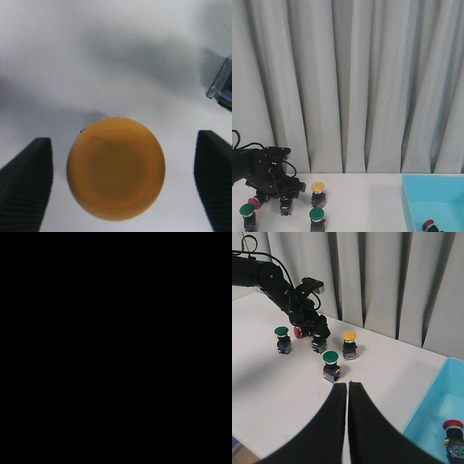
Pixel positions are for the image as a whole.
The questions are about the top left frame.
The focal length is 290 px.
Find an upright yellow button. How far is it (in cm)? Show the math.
Location: (115, 168)
Opposite edges: (67, 169), (165, 169)
Size in pixels = 165 - 67 = 98 px
Real size: about 4.0 cm
Depth = focal length * real size / size in pixels = 290 * 4.0 / 98 = 11.8 cm
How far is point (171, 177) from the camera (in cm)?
19.5
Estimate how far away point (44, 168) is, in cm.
10.5
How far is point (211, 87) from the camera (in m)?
0.197
